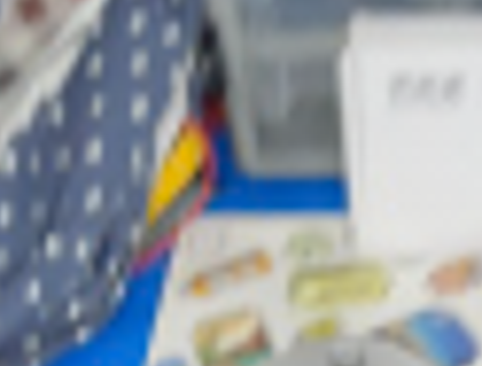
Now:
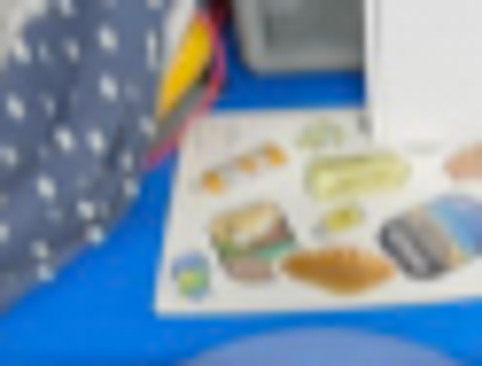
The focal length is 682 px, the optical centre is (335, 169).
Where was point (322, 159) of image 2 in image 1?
[307, 269]
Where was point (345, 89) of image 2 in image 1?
[336, 196]
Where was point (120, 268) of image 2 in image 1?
out of view
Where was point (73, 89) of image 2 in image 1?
[62, 197]
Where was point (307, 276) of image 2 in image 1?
out of view
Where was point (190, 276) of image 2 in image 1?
out of view
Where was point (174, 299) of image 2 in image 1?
out of view
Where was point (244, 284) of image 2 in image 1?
out of view
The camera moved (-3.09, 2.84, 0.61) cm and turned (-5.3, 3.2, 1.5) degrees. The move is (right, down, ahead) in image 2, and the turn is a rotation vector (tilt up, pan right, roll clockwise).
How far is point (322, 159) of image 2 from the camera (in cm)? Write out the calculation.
Match in image 1: (307, 269)
Lens distortion: small
Corrected for the turn = (307, 269) rotated by (5.3, -3.2, -1.5) degrees = (271, 207)
Shift in x = 271 - 322 = -51 px
Pixels from centre = 271 - 335 = -64 px
Depth = (focal length * move right - pixels from centre * move ahead) / shift = (682 * (-3.09) - (-64) * 0.61) / (-51) = (-2107.38 - (-39.04)) / (-51) = -2068.34 / (-51) = 40.6 cm
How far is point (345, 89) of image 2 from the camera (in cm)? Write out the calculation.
Match in image 1: (336, 196)
Lens distortion: small
Corrected for the turn = (336, 196) rotated by (5.3, -3.2, -1.5) degrees = (298, 133)
Shift in x = 298 - 345 = -47 px
Pixels from centre = 298 - 335 = -37 px
Depth = (focal length * move right - pixels from centre * move ahead) / shift = (682 * (-3.09) - (-37) * 0.61) / (-47) = (-2107.38 - (-22.57)) / (-47) = -2084.81 / (-47) = 44.4 cm
